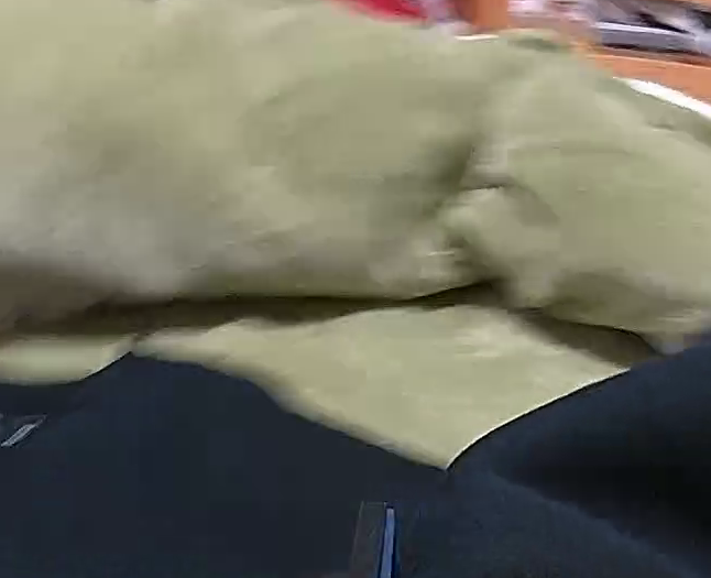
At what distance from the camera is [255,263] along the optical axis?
431 millimetres

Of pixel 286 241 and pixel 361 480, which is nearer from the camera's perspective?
pixel 361 480

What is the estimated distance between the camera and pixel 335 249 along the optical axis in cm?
43.8

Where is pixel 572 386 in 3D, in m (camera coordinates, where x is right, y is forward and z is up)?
(0.133, 0.400, -0.059)

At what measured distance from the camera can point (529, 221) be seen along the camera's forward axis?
42.8cm

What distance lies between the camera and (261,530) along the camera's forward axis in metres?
0.298

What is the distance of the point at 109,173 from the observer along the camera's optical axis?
40.8 cm

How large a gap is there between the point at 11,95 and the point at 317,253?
0.236m

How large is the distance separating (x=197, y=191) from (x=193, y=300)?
90 mm

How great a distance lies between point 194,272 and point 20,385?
139mm

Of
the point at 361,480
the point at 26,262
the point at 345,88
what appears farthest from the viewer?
the point at 345,88

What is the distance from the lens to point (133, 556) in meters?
0.284

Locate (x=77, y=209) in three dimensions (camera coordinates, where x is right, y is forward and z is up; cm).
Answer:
(-17.6, 40.5, 5.3)

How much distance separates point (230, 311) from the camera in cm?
46.5

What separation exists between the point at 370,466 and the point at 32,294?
0.267 meters

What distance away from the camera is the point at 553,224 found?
0.414 m

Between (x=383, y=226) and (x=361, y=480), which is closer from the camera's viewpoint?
(x=361, y=480)

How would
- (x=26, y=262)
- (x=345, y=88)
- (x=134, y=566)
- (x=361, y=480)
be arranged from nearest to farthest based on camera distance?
1. (x=134, y=566)
2. (x=361, y=480)
3. (x=26, y=262)
4. (x=345, y=88)

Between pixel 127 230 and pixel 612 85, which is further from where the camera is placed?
pixel 612 85

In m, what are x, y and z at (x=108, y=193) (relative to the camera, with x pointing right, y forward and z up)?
(-0.156, 0.408, 0.062)

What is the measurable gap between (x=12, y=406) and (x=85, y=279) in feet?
0.311

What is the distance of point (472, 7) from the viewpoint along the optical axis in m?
0.785

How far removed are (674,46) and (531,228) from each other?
1.575 m
